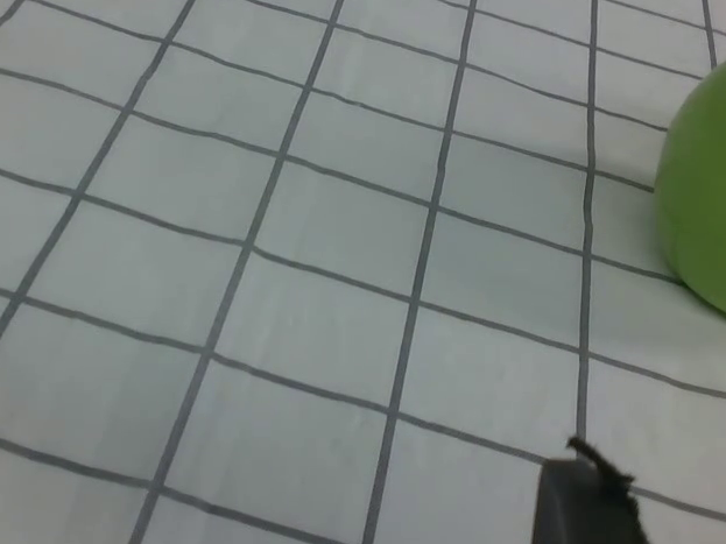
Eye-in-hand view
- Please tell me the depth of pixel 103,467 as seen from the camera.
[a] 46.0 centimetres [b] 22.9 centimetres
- b
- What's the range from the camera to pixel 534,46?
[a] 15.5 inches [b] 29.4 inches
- a
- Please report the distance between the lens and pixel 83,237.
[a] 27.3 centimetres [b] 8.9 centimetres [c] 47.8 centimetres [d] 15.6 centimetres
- a
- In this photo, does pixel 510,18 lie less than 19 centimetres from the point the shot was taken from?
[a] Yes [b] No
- b
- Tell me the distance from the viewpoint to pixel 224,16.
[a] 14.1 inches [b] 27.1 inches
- a
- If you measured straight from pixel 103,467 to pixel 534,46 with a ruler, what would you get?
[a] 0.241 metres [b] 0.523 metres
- a
